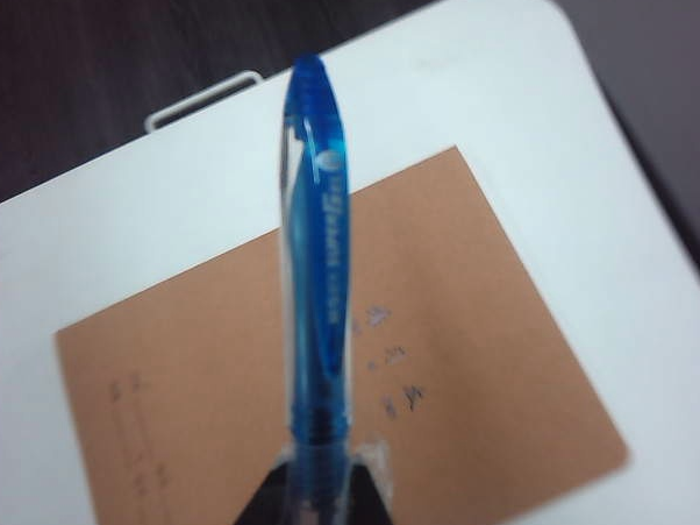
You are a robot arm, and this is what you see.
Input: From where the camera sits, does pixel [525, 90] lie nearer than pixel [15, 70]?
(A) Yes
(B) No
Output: (A) Yes
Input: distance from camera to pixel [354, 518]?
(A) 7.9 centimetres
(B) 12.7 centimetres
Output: (A) 7.9 centimetres
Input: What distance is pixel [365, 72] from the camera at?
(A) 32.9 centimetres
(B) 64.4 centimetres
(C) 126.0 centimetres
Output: (A) 32.9 centimetres
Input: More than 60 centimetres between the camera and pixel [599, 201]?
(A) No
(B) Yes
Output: (A) No
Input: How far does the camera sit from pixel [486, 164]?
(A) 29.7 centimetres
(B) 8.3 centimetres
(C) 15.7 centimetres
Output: (A) 29.7 centimetres
